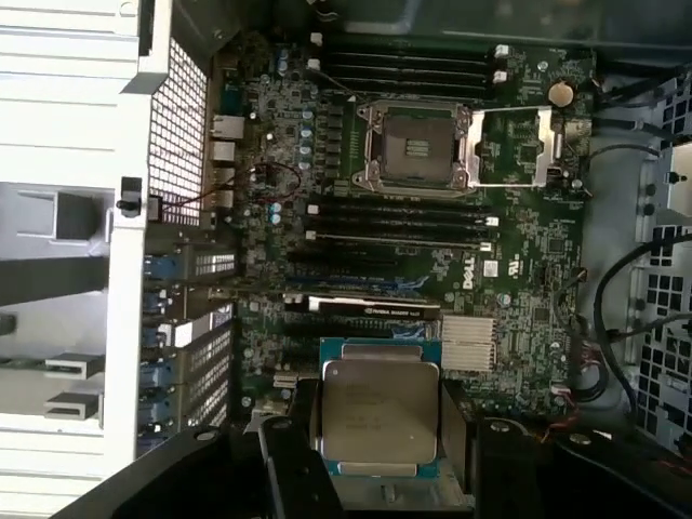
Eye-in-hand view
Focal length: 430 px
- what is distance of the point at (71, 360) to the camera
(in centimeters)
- 35.9 cm, roughly.
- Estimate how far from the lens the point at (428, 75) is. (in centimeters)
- That's 34.9 cm.
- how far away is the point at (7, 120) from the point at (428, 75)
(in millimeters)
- 373 mm
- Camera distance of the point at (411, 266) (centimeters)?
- About 35.7 cm from the camera.
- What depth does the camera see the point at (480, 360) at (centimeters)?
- 35.6 cm from the camera.
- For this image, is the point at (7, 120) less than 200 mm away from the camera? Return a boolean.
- false
